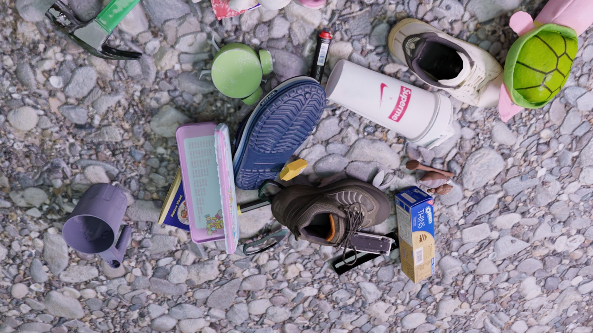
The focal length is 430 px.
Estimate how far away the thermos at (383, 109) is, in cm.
70.8
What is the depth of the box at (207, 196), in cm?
69.5
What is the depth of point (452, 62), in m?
0.637
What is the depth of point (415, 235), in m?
0.842
